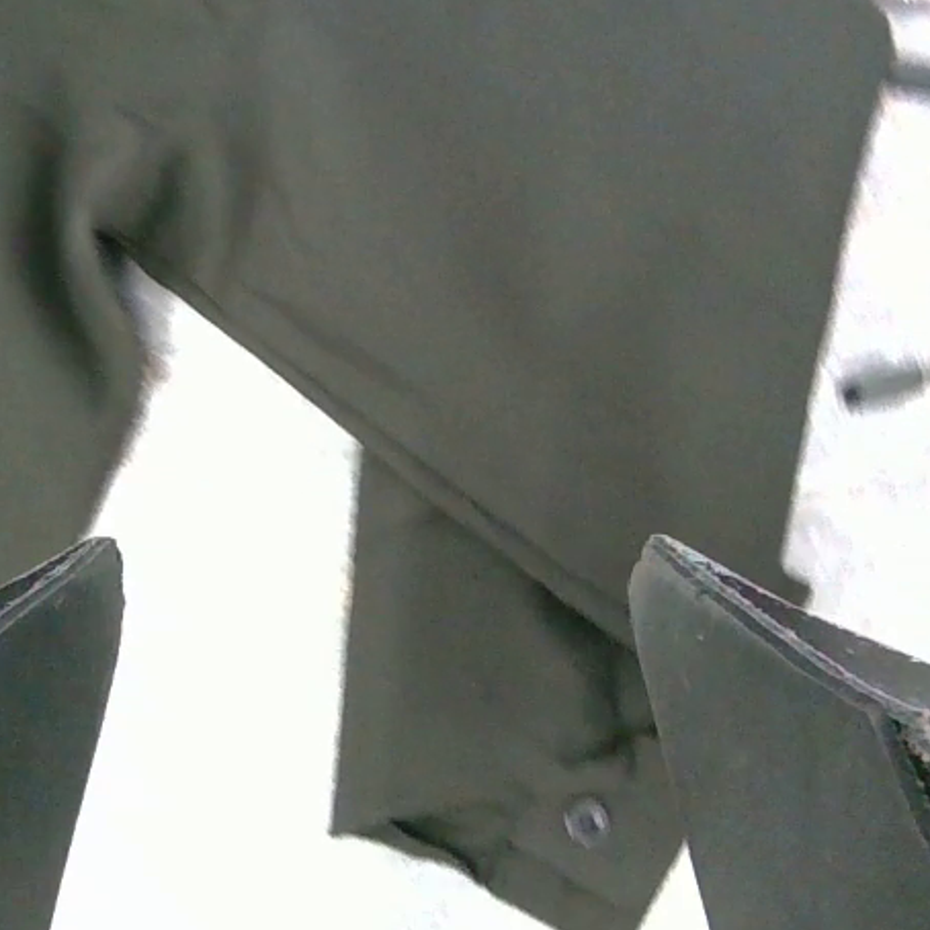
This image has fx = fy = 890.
Advance the TCP 10 cm along its approach direction: would it remain short of the fabric at pixel [476, 175]?
yep

How much left-right adjustment before the fingers are lined up with the fabric at pixel [476, 175]? Give it in centimeters. Count left as positive.
-3.2

